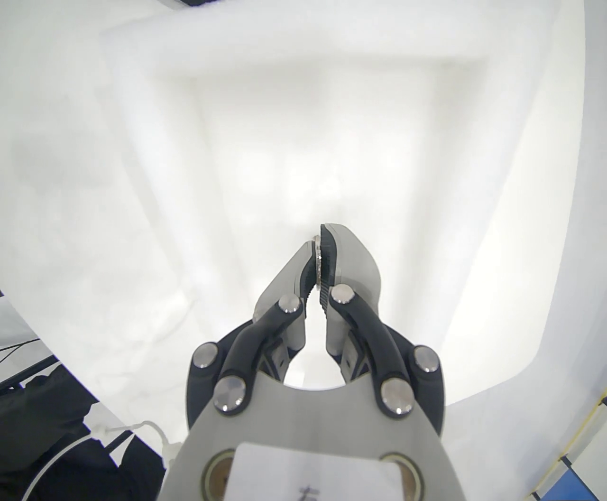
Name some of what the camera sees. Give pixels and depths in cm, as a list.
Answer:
- white tray (133, 65): 13.8 cm

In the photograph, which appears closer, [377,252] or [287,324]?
[287,324]

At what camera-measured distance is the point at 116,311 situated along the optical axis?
0.646 feet

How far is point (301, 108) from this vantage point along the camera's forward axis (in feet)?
0.544

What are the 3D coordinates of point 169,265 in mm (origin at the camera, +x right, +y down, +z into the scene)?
(-120, 23, 190)

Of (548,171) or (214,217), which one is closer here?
(214,217)

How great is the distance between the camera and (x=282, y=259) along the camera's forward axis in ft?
0.676

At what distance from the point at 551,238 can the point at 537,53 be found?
0.201 meters

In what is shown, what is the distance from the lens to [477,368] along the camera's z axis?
1.080 ft

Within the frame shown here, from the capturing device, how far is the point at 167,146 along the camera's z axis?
6.22 inches

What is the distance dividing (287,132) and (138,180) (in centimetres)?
11.7

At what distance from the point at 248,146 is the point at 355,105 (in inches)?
3.41

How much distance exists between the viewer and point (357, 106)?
0.172 meters

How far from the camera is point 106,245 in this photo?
174 millimetres

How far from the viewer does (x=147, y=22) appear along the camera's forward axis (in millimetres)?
131

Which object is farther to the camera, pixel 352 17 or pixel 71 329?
pixel 71 329

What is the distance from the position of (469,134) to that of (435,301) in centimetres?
17.6

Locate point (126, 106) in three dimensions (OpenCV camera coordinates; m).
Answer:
(-0.125, -0.090, 0.145)
